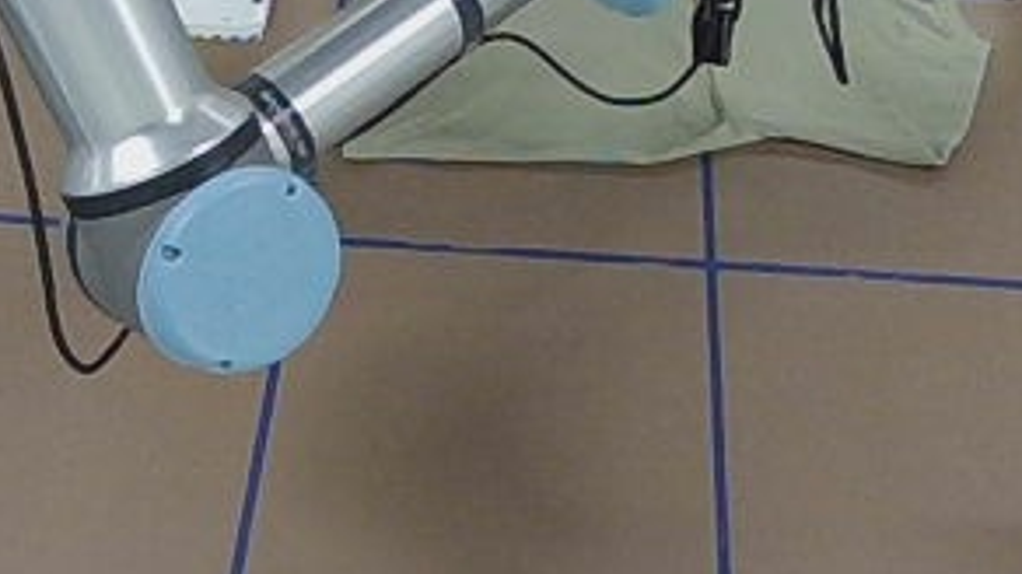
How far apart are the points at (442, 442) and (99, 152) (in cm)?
52.2
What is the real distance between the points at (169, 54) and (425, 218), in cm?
60.7
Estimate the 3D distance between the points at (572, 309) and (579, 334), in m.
0.03
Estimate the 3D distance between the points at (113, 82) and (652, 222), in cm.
70.8
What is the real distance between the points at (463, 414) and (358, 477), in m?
0.11
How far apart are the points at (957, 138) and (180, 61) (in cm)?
92.0
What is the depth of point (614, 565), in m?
1.06
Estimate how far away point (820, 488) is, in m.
1.10
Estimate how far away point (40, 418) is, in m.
1.14
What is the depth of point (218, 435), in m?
1.13
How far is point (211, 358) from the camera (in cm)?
69.8
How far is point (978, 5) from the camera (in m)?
1.45
